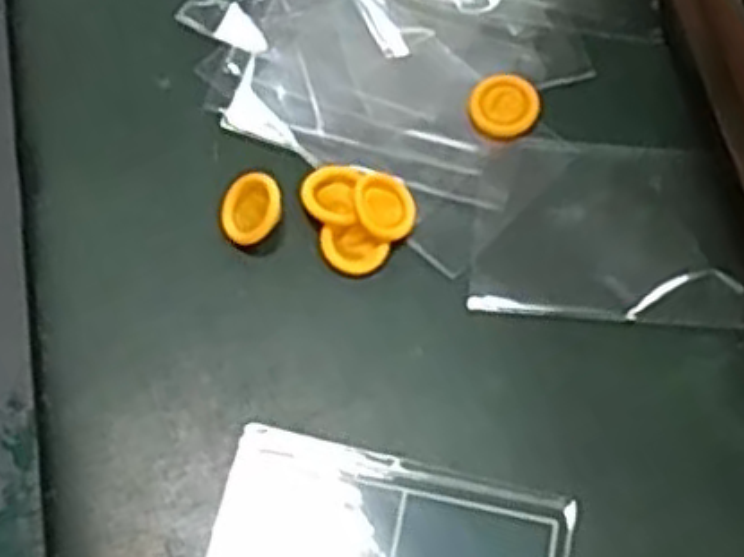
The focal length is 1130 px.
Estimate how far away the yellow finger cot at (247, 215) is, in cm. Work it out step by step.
Edge pixels: (251, 171), (251, 249)
Real size ≈ 2.2 cm
Size in pixels = 249 − 171 = 78 px
Depth = focal length × real size / size in pixels = 1130 × 2.2 / 78 = 31.9 cm
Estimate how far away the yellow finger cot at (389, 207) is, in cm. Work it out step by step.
Edge pixels: (385, 174), (385, 242)
Real size ≈ 2.0 cm
Size in pixels = 242 − 174 = 68 px
Depth = focal length × real size / size in pixels = 1130 × 2.0 / 68 = 33.2 cm
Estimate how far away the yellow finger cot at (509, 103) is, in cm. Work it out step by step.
Edge pixels: (467, 107), (541, 107)
Real size ≈ 2.3 cm
Size in pixels = 541 − 467 = 74 px
Depth = focal length × real size / size in pixels = 1130 × 2.3 / 74 = 35.1 cm
